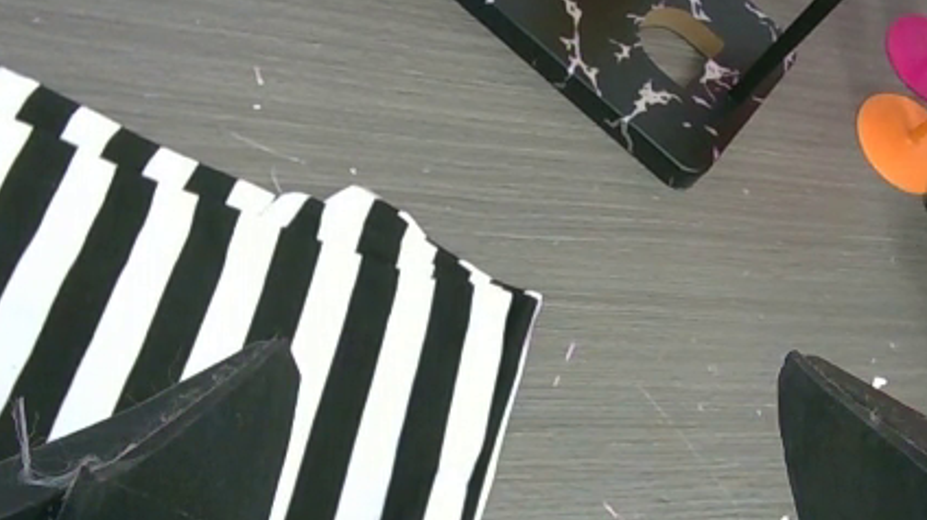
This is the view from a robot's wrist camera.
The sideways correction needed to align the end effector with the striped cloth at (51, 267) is 8 inches left.
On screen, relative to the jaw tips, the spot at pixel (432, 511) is lower.
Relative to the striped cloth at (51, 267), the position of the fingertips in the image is lower.
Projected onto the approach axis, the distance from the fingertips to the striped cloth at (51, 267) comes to 5 inches.
